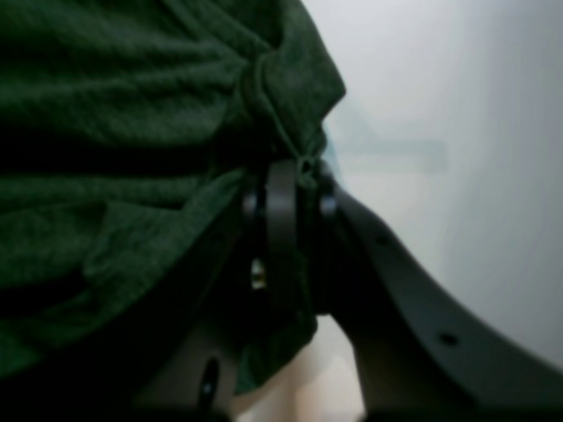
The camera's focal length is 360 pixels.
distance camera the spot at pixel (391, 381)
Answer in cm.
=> 6.6 cm.
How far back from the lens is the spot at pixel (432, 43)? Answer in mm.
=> 131 mm.
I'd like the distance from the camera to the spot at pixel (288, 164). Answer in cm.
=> 10.2 cm.
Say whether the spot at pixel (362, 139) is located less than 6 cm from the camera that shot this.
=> No.
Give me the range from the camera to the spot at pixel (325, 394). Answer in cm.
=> 13.6 cm.
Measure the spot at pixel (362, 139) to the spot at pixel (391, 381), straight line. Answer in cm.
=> 8.9 cm.
